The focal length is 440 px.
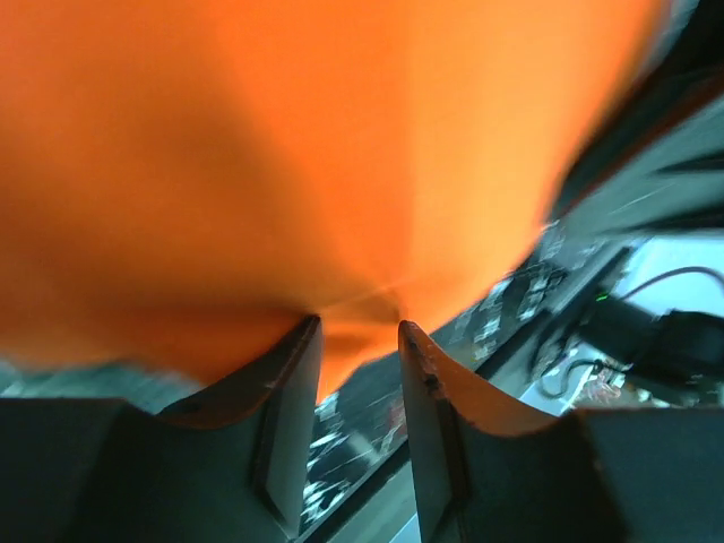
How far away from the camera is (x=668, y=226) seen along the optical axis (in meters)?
0.166

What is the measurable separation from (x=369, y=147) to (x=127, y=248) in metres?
0.067

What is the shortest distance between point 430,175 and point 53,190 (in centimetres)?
10.2

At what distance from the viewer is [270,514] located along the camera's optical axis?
84 mm

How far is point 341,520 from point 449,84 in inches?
10.93

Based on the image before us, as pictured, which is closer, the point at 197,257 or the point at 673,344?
the point at 197,257

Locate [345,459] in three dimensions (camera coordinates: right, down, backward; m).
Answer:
(-0.010, 0.102, -0.243)

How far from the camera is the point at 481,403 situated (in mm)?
81

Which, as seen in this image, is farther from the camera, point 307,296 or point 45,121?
point 307,296

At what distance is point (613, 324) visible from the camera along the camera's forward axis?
0.438 m

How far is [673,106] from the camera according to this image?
0.153 meters

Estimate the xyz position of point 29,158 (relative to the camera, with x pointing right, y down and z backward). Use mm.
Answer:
(-58, -20, -76)

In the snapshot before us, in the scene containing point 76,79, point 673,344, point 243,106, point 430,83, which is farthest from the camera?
point 673,344

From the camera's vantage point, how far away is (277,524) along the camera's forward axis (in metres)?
0.090

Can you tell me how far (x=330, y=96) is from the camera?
0.107 metres

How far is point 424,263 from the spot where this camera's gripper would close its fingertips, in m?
0.040

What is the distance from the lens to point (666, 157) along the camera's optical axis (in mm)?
153

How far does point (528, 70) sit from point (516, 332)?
0.882ft

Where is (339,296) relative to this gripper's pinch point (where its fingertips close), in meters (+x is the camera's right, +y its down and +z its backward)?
(-0.006, -0.012, -0.002)

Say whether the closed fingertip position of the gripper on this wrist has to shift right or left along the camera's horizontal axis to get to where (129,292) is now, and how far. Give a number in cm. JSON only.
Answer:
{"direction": "left", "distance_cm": 5.2}

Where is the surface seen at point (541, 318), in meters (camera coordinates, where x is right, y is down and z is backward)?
(0.163, 0.039, -0.403)

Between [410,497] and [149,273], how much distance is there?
0.338 meters

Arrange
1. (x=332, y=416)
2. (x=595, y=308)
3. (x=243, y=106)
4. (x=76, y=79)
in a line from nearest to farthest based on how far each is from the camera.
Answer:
1. (x=76, y=79)
2. (x=243, y=106)
3. (x=332, y=416)
4. (x=595, y=308)

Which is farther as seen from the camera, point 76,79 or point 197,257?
point 197,257

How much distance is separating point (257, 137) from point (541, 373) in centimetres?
46.1

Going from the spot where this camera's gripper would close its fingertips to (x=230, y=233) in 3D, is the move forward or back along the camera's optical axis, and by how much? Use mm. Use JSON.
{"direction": "back", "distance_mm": 39}

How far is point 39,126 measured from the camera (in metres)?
0.075
